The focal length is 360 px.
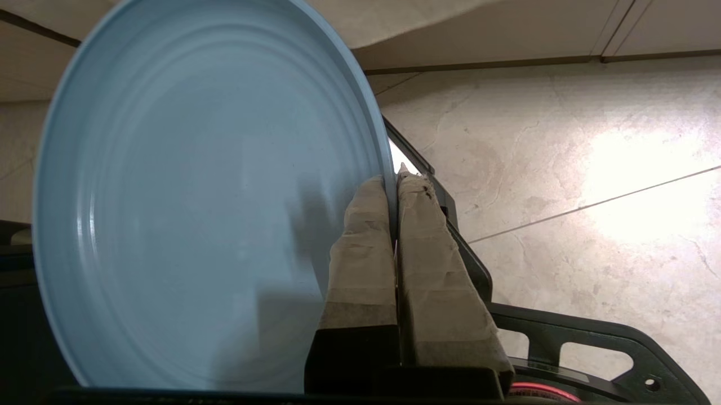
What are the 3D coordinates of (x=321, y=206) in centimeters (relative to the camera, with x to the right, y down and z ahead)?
(-2.0, 0.1, 16.7)

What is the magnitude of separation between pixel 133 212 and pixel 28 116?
4.733ft

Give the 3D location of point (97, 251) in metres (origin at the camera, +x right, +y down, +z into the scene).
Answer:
(-0.146, 0.026, 0.195)

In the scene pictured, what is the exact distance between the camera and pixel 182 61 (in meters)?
0.182

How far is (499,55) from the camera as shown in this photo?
1.870 feet

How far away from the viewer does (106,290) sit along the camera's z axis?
192 mm

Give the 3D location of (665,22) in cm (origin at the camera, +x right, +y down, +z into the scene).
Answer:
(36.1, -21.8, 43.3)

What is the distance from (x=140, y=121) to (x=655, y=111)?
0.668m

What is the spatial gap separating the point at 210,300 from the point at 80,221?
85 millimetres

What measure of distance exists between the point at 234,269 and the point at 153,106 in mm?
97

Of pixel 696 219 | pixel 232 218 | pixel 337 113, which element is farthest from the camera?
pixel 696 219

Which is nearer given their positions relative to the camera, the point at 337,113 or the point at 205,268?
the point at 337,113

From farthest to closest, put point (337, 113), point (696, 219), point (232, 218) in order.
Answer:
point (696, 219)
point (232, 218)
point (337, 113)

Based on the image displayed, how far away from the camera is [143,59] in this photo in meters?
0.182

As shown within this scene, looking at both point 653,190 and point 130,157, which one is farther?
point 653,190

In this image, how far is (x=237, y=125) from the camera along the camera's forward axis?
0.181 metres

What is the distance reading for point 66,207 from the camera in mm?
190

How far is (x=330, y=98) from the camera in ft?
0.521

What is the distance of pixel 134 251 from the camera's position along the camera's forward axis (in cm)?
19.6

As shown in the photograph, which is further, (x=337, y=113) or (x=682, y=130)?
(x=682, y=130)

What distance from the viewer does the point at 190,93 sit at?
185 mm

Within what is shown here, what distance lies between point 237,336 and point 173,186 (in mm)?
86

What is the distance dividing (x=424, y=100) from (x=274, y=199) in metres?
0.557
